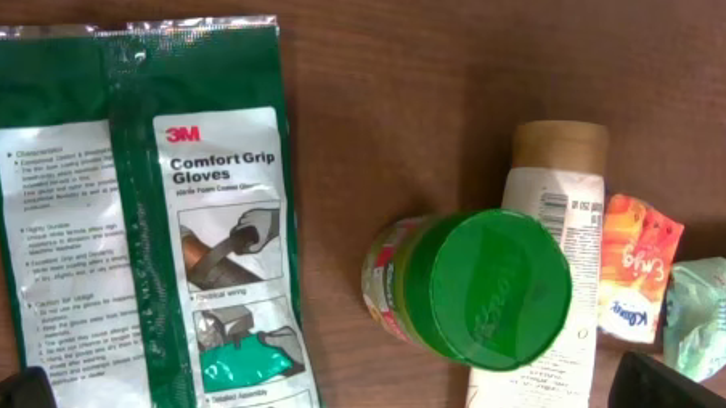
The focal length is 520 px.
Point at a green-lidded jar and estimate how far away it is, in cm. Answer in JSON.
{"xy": [468, 286], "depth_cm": 20.7}
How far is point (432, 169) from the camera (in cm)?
30.1
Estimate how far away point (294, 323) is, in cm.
25.9
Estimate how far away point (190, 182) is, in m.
0.249
